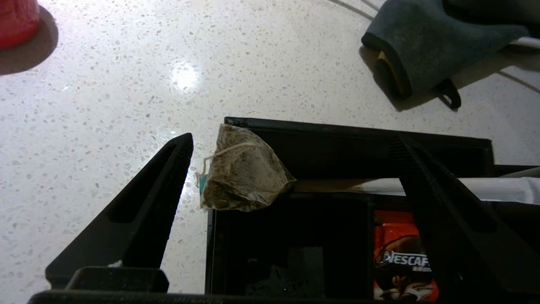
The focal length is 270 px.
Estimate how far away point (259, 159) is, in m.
0.120
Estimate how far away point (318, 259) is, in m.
0.200
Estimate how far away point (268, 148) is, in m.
0.126
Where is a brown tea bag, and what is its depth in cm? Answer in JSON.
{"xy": [242, 175], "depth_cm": 11.8}
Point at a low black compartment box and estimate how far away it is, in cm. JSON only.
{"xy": [358, 139], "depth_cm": 14.9}
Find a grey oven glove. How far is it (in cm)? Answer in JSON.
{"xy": [422, 42], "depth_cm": 26.5}
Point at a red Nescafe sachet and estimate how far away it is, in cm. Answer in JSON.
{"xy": [400, 257], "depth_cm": 17.2}
